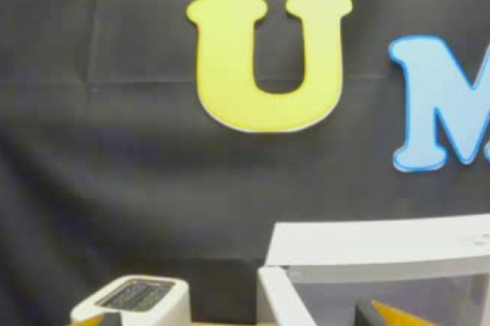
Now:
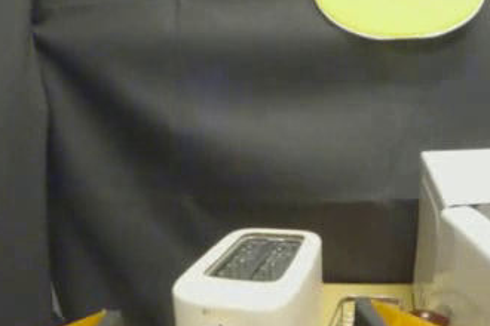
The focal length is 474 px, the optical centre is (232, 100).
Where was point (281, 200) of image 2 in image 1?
[164, 255]
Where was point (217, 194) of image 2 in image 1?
[112, 248]
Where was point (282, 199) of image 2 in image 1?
[165, 254]
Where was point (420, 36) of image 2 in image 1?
[282, 130]
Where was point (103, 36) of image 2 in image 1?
[26, 111]
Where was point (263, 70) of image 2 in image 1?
[153, 150]
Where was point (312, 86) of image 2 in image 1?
[191, 165]
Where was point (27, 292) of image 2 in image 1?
out of view
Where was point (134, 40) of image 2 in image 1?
[51, 118]
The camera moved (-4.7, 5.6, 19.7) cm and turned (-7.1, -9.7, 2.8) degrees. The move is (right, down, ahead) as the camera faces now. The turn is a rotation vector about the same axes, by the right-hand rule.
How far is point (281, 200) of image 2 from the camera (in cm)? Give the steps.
Match in image 1: (164, 255)
Lens distortion: too large to triangulate
Depth ≈ 78.6 cm
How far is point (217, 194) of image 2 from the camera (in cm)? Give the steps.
Match in image 1: (112, 248)
Lens distortion: too large to triangulate
Depth ≈ 81.4 cm
